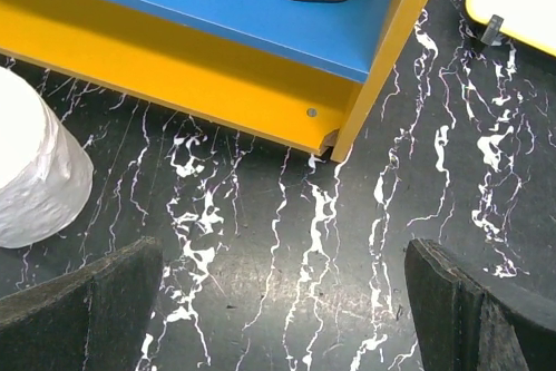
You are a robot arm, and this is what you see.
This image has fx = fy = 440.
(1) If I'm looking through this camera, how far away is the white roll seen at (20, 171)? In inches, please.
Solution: 11.0 inches
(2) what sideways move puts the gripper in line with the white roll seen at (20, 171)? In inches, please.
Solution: Left: 6.9 inches
